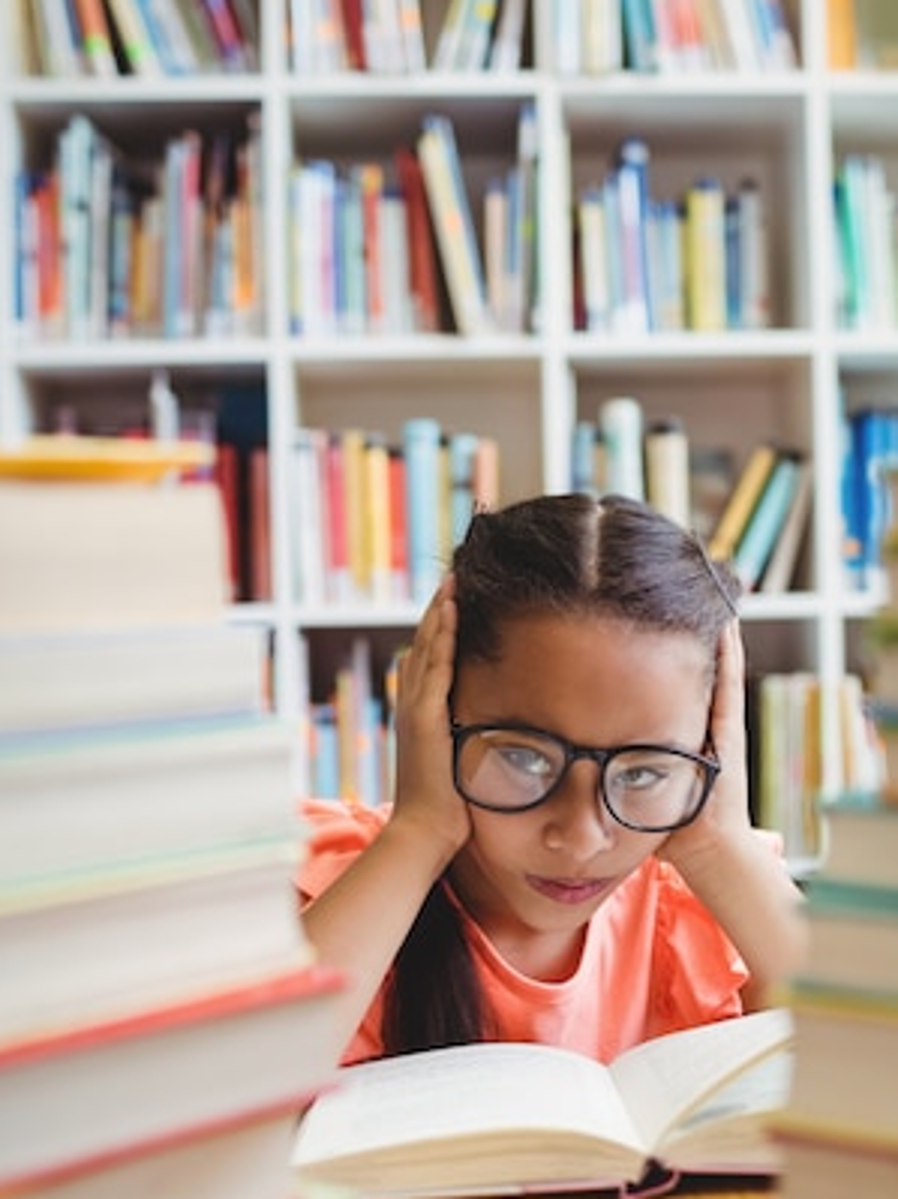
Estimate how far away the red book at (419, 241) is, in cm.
278.3
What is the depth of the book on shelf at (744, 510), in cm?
283.2
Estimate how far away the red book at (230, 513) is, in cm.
277.0
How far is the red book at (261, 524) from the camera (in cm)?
275.8
